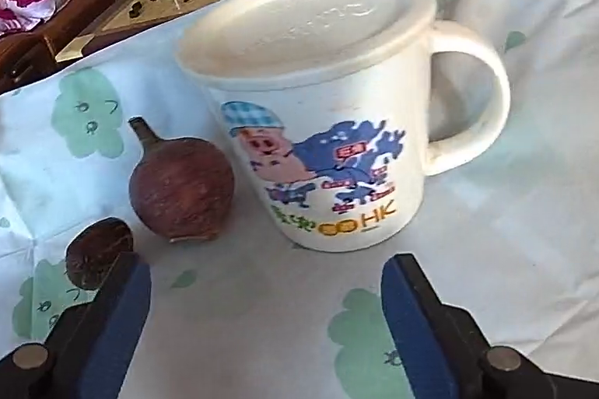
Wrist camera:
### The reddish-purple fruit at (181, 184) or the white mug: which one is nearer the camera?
the white mug

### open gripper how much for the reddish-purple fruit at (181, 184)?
1.9 inches

